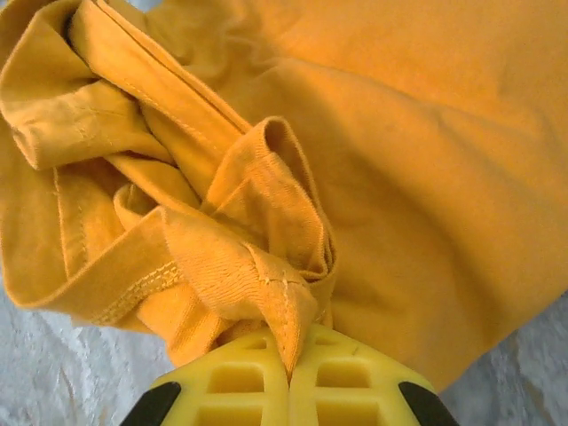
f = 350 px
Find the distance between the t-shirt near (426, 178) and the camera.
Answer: Approx. 14.2 cm
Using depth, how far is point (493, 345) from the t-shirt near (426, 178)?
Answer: Approx. 7.2 cm
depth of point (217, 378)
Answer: Approx. 7.0 cm
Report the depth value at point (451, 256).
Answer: Approx. 14.0 cm
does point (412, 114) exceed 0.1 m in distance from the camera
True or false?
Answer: True
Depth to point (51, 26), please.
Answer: Approx. 12.4 cm
